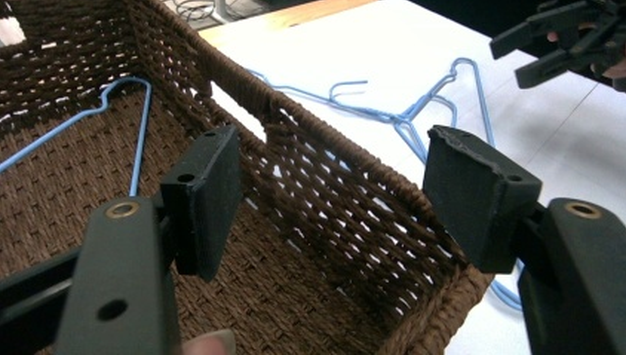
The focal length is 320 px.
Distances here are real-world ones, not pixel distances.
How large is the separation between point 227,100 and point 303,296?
0.243 m

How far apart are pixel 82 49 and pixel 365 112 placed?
299 millimetres

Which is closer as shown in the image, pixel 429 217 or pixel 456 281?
pixel 456 281

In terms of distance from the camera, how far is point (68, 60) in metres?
0.307

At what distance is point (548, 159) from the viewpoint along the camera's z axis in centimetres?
36.5

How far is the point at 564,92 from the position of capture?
0.470 m

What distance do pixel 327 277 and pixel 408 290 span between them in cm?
7.3

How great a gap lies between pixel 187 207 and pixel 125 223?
1.3 cm

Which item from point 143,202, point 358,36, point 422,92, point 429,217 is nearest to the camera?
point 143,202

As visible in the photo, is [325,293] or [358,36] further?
[358,36]

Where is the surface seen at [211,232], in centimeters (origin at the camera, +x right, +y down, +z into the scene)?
(-2.6, 1.4, 8.3)

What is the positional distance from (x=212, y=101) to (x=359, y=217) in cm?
16.6

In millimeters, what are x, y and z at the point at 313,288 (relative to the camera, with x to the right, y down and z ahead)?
(1, 80, 231)

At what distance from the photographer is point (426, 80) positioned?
45.1 cm

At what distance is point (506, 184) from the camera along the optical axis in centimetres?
7.7

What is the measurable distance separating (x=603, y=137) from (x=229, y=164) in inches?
19.69

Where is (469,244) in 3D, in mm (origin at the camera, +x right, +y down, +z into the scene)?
(44, 19, 90)

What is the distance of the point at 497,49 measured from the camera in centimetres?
36.4

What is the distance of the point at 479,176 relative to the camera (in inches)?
3.38

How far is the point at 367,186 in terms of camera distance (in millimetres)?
171

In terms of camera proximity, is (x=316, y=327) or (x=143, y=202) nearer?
(x=143, y=202)

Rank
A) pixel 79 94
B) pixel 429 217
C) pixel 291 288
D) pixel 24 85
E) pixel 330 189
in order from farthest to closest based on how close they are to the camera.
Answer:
1. pixel 79 94
2. pixel 24 85
3. pixel 291 288
4. pixel 330 189
5. pixel 429 217

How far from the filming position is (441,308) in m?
0.114
